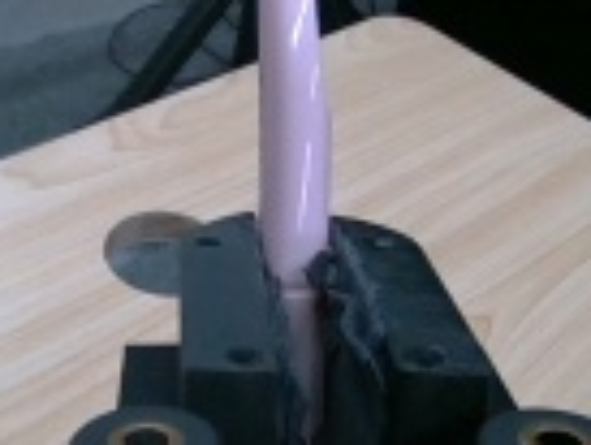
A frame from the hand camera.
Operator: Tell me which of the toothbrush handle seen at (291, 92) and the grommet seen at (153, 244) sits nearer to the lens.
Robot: The toothbrush handle
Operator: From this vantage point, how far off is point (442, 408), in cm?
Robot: 7.8 cm
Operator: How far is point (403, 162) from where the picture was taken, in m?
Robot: 0.458 m
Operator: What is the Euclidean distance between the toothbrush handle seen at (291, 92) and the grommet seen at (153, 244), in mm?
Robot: 287 mm
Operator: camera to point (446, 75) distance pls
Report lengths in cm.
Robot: 53.1 cm
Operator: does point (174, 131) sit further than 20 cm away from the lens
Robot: Yes
